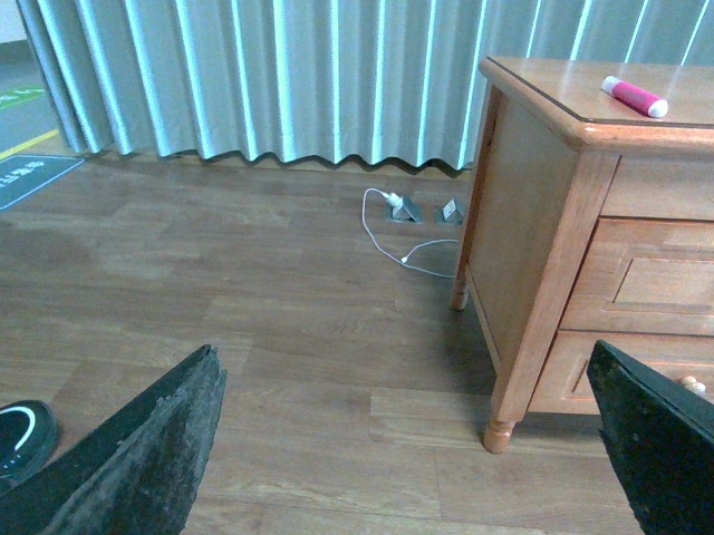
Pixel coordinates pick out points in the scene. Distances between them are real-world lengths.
What distance separates the spot at pixel (x=382, y=55) from the spot at pixel (x=424, y=308)? 904mm
The spot at pixel (x=511, y=497) and the spot at pixel (x=424, y=308): how much farther off is the second one? 371mm
I want to know how far the spot at pixel (x=623, y=40) is from the camera. 1370mm
Under 1600mm from the camera, the spot at pixel (x=495, y=250)? Yes
the spot at pixel (x=411, y=142) or the spot at pixel (x=529, y=244) nearer to camera The spot at pixel (x=529, y=244)
Say the depth of the spot at pixel (x=382, y=55). 1442mm
What's the as-the-crow-flies distance from the spot at pixel (x=529, y=244) to the spot at pixel (x=511, y=497)? 373mm
